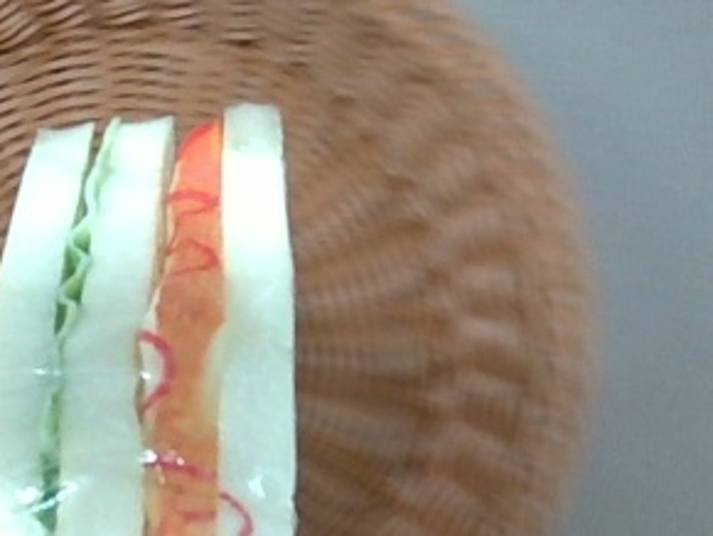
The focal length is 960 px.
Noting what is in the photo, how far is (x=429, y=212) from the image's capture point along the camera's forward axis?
334mm

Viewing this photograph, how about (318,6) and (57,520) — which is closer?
(57,520)

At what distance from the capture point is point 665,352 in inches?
14.38

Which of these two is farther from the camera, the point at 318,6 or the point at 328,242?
the point at 328,242

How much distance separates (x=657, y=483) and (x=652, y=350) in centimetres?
5.0

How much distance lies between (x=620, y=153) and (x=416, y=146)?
0.257 ft

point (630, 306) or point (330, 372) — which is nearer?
point (330, 372)

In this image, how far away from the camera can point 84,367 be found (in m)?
0.142

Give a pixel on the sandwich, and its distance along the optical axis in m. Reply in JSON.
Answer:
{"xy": [129, 524], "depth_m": 0.128}

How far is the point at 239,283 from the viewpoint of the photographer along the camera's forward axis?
156 millimetres

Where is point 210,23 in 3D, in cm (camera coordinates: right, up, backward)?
(-4.9, 8.0, -32.1)

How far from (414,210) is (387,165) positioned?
18 millimetres

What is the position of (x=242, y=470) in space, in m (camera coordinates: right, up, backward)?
(-0.017, -0.030, -0.137)

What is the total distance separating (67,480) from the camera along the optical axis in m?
0.131

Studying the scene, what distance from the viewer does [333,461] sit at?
0.343 m

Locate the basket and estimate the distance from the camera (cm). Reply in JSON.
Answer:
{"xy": [387, 350], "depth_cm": 34.1}

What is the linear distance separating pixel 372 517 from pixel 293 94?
15.1cm

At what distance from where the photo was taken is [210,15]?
31.7 cm

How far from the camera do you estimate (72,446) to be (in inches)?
5.28
